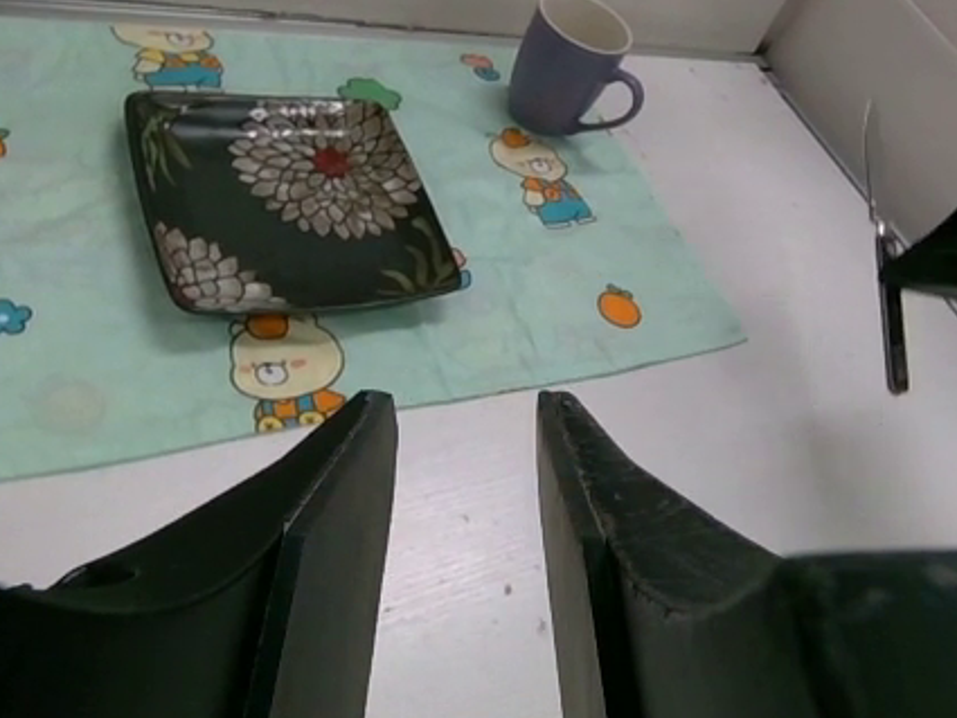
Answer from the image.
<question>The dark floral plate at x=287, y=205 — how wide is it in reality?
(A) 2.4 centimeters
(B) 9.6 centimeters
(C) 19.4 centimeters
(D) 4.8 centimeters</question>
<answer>C</answer>
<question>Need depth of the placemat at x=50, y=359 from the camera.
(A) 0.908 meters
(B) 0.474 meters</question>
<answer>B</answer>
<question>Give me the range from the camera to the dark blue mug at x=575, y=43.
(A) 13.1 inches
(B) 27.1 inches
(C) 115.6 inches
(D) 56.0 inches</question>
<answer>B</answer>
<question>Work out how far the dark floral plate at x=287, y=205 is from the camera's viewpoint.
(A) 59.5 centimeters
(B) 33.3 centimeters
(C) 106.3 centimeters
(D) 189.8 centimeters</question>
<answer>A</answer>
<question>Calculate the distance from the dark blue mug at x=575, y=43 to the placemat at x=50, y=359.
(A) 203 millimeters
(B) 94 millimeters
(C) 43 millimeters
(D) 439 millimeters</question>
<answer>D</answer>
